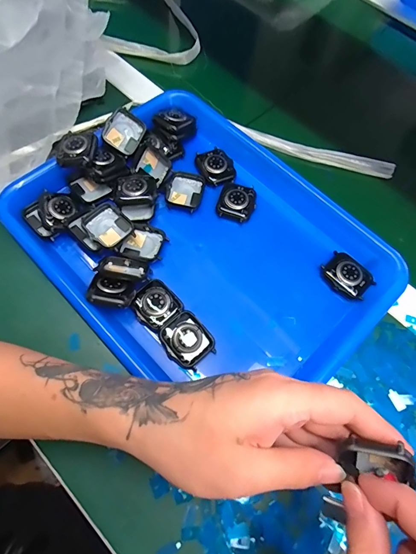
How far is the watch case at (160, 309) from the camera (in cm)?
30.9
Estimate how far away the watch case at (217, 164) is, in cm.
37.1
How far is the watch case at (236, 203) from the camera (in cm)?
35.5
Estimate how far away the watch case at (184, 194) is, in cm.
35.8
